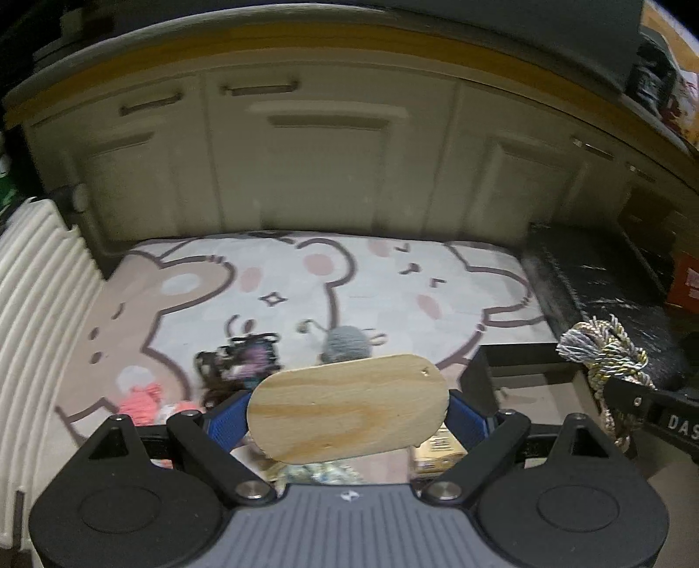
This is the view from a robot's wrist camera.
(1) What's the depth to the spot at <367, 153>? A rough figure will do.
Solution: 0.45 m
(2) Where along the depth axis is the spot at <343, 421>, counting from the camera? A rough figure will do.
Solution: 0.12 m
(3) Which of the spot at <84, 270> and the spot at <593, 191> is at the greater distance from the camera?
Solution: the spot at <593, 191>
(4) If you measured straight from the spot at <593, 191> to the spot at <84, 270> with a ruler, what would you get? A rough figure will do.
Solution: 0.97 m
